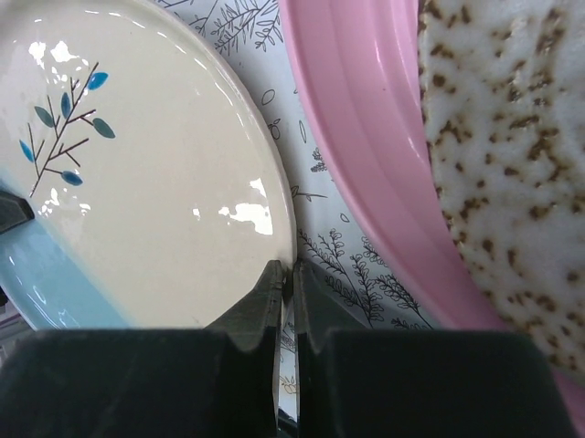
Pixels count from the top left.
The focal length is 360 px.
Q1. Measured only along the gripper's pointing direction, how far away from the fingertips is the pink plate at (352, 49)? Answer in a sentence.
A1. The forward offset of the pink plate at (352, 49) from the gripper's fingertips along the gripper's axis is 0.2 inches.

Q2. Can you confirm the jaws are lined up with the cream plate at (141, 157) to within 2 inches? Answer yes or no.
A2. no

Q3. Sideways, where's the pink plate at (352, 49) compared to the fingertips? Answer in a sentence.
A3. To be in line with the pink plate at (352, 49), the fingertips should slide 0.6 inches right.

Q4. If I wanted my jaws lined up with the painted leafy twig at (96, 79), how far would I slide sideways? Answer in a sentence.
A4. The side-to-side move that centers the gripper on the painted leafy twig at (96, 79) is 3.7 inches left.

